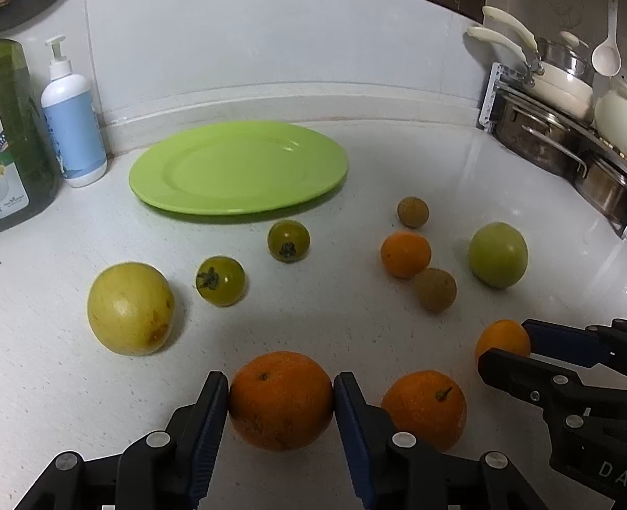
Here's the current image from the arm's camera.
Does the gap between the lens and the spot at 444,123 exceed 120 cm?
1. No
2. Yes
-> 1
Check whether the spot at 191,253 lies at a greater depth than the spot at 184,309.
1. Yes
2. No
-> 1
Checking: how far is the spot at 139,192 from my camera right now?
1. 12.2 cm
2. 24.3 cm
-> 2
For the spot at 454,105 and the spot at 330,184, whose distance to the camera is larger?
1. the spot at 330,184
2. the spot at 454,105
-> 2
